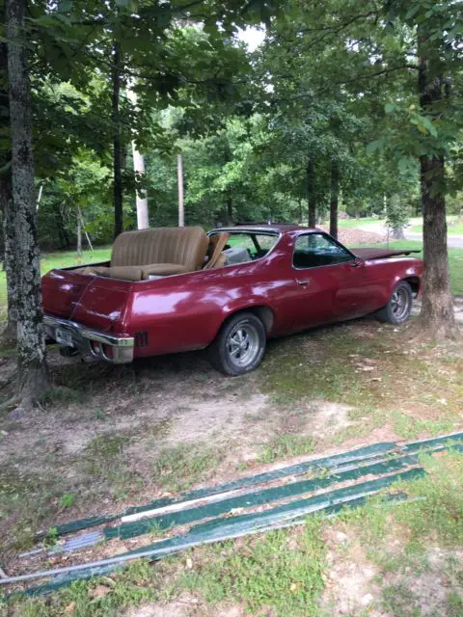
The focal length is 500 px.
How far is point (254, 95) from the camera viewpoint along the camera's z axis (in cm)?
565

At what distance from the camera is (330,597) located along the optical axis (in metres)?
2.26

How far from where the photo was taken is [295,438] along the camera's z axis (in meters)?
3.80

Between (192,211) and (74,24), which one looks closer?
(74,24)

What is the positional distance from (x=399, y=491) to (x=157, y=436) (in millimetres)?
1859

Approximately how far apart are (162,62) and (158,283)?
10.1 feet

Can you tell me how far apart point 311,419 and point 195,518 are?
1.58m

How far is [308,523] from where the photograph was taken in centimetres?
273

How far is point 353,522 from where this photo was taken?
2.75m

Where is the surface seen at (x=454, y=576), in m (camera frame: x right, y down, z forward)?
(1.05, 1.27, 2.34)

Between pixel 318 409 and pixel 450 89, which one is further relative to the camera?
pixel 450 89

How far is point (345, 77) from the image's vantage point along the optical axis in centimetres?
633

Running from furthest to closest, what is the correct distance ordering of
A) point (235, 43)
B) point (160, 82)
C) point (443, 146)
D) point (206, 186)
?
point (206, 186)
point (235, 43)
point (160, 82)
point (443, 146)

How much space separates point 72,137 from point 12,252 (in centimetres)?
184

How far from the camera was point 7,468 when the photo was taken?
3475 mm

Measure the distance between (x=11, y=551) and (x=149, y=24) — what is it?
3959mm

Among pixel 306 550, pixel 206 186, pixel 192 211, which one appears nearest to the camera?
pixel 306 550

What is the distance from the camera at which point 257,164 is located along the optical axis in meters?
10.7

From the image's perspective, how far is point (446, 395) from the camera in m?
4.57

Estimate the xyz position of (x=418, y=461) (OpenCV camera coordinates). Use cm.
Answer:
(126, 103, 335)

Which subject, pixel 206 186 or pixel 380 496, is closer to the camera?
pixel 380 496

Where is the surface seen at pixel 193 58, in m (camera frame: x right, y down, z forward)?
(-0.48, -3.18, 6.33)

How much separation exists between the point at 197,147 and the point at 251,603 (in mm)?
26645
